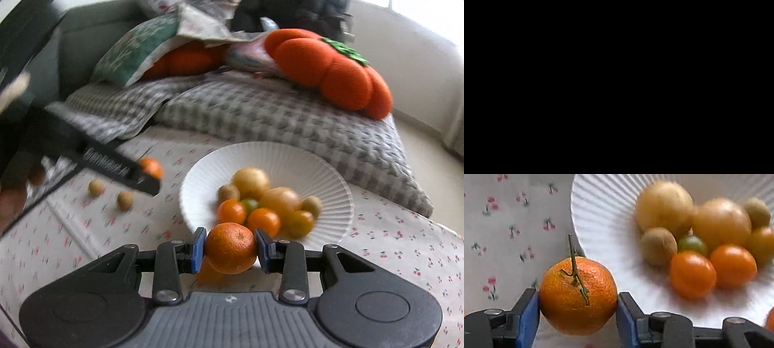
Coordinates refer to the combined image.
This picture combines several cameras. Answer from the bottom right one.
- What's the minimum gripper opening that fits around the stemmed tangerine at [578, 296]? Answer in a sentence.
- The breadth of the stemmed tangerine at [578, 296] is about 34 mm.
